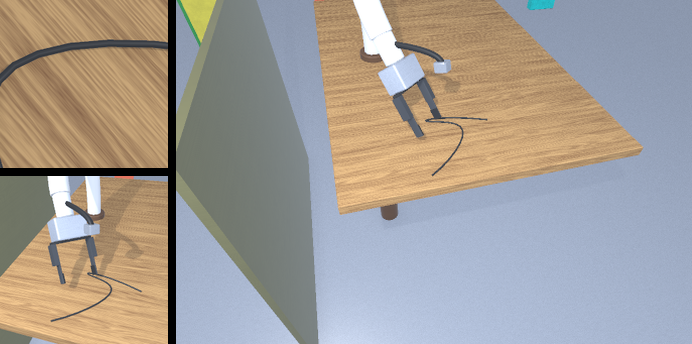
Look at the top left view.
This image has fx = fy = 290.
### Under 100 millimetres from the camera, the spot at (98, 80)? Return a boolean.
False

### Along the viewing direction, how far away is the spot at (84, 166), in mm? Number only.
166

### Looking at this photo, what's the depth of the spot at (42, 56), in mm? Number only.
176

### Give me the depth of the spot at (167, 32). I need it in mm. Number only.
189

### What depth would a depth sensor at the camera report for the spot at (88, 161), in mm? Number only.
166

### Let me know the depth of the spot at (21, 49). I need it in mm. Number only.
179

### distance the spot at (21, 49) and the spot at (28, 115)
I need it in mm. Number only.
40

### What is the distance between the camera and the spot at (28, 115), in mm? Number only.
170

